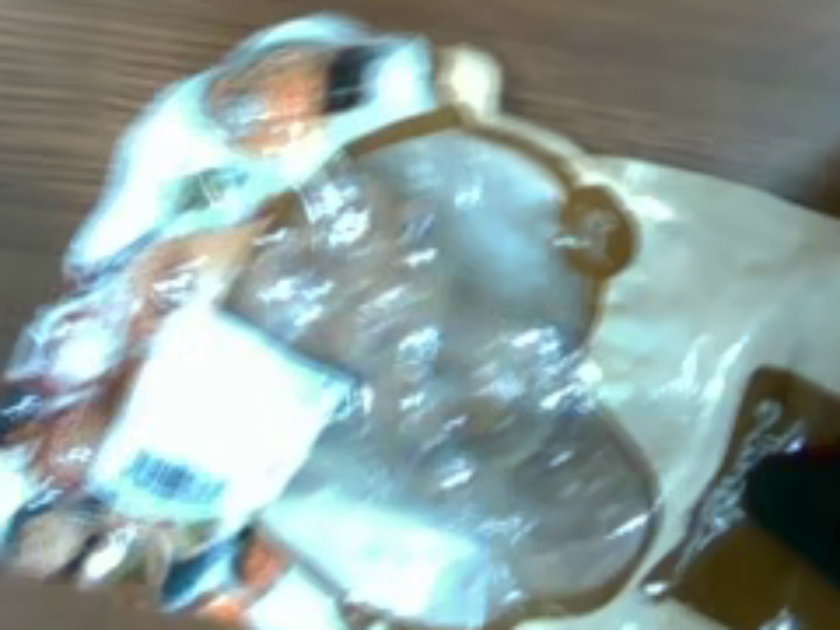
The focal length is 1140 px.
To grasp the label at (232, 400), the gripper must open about 1.7 inches.
